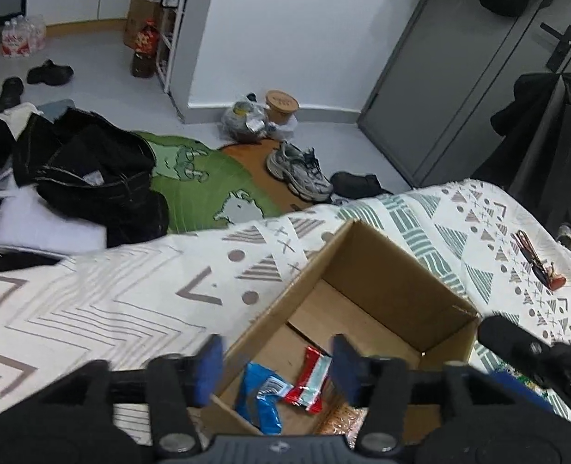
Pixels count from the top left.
How much distance separates the camera from the blue snack packet at (262, 393)? 9.4in
The bed at (106, 302) and the blue snack packet at (262, 393): distance? 6.0in
What is the distance between the open cardboard box at (396, 276) and the red snack bar at (309, 380), measured point to point? 4.8in
Give me the direct distance from the spot at pixel (42, 299) to the spot at pixel (52, 184). 19.9in
Say which is more distant from the camera: the red snack bar at (309, 380) or the open cardboard box at (396, 276). the open cardboard box
